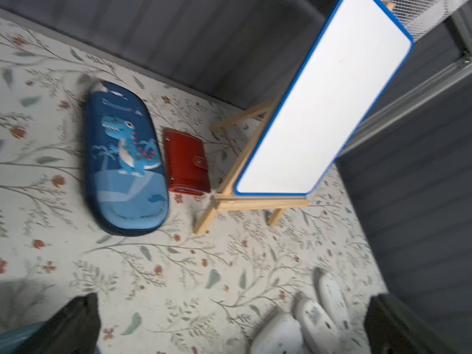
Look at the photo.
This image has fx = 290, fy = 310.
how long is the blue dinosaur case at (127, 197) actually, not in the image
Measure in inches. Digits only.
8.5
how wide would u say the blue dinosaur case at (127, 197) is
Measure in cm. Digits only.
10.1
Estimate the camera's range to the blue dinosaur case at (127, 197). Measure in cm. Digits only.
36.7
